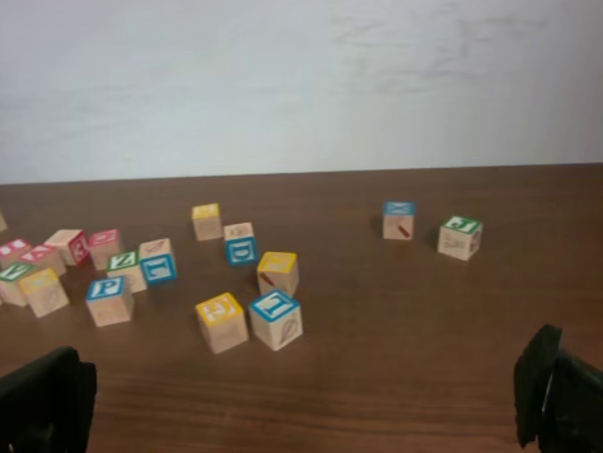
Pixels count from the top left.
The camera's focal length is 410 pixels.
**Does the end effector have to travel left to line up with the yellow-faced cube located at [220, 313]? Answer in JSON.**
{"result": true}

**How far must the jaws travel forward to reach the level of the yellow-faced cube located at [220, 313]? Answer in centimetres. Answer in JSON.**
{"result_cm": 19.6}

